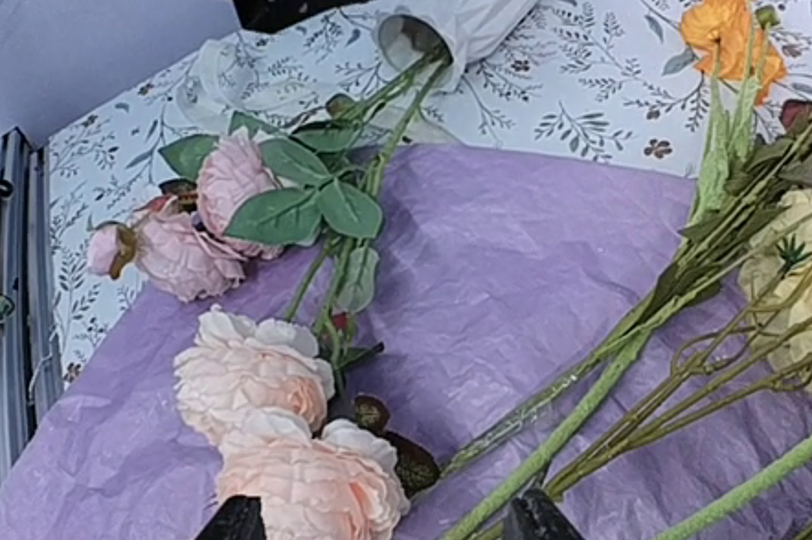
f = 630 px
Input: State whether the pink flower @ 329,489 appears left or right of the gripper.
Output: left
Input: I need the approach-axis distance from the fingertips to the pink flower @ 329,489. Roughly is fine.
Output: roughly 3in
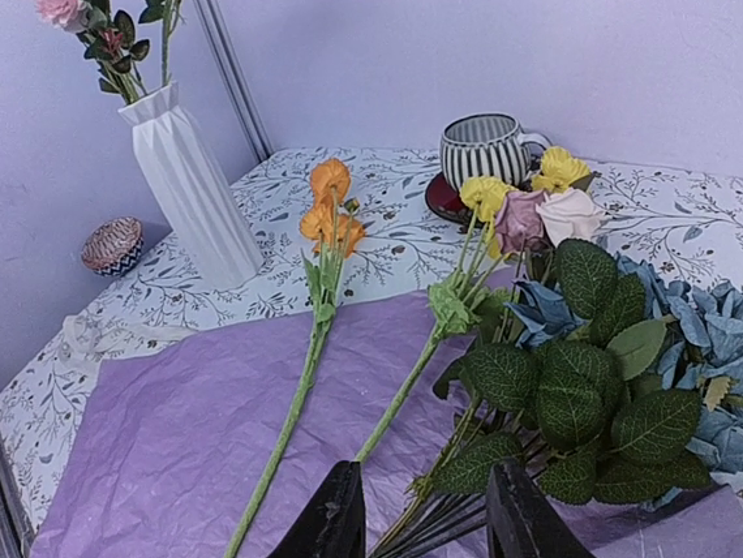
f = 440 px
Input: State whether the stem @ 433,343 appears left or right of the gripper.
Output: right
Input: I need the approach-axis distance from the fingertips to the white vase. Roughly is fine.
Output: roughly 13in
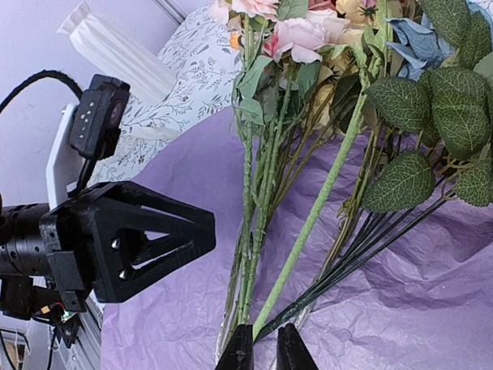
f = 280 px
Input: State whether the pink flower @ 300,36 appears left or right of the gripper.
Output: right
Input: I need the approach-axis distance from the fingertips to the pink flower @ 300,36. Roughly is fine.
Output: roughly 7in
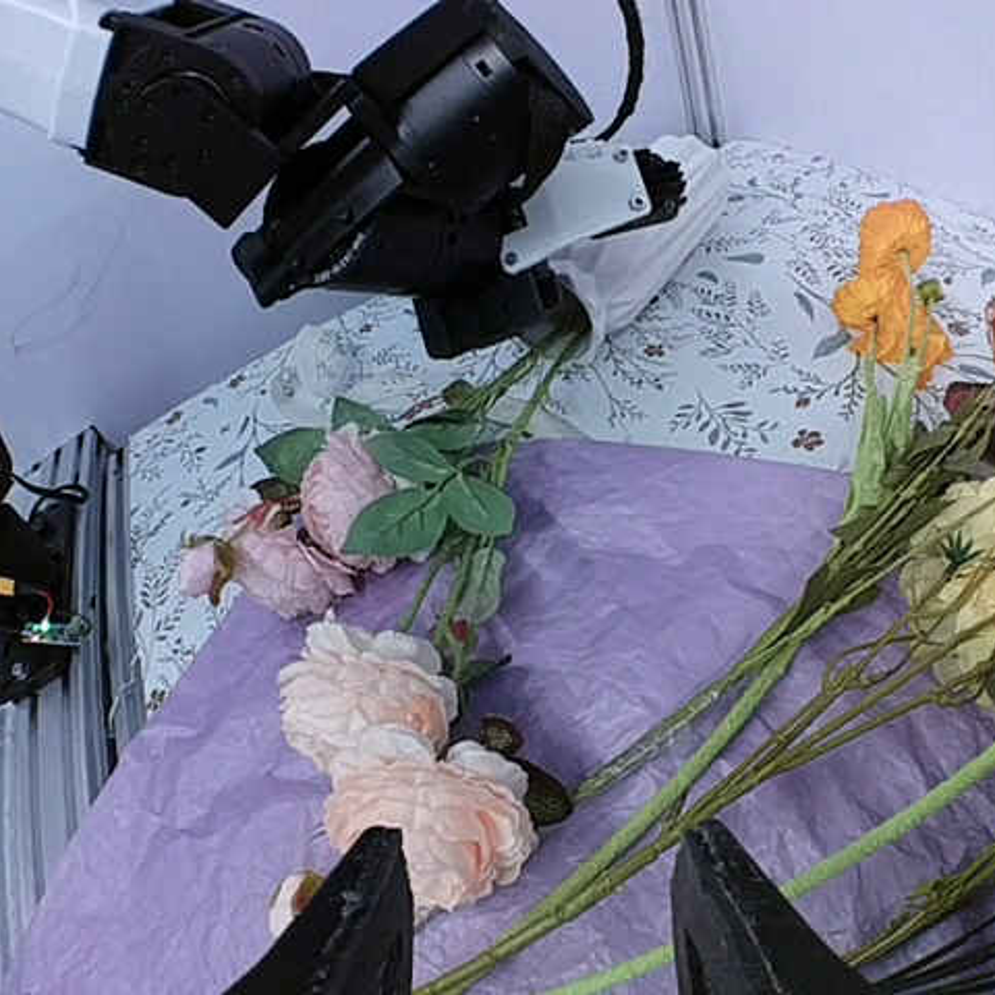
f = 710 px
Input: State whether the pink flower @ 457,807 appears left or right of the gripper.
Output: left
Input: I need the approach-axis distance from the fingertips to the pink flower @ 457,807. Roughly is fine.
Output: roughly 3in
